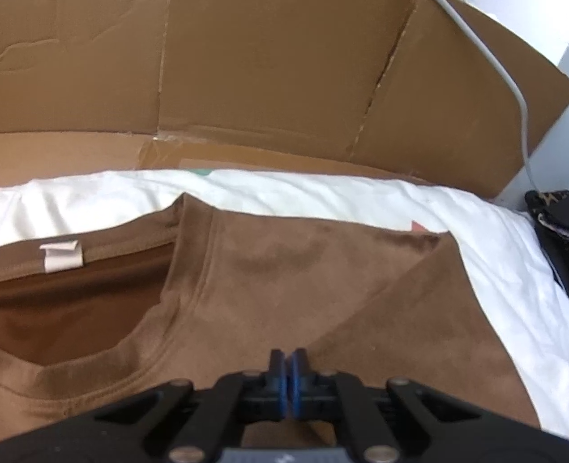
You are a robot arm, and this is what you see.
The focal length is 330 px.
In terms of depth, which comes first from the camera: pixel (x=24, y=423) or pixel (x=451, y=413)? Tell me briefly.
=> Pixel (x=451, y=413) sits closer.
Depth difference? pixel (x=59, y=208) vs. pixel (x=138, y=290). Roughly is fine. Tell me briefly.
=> Around 3 centimeters deeper.
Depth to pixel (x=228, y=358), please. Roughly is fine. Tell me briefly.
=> Pixel (x=228, y=358) sits about 15 centimeters away.
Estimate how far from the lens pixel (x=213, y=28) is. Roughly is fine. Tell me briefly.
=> Around 24 centimeters.
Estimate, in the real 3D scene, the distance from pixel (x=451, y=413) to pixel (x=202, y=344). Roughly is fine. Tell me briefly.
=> Close to 12 centimeters.
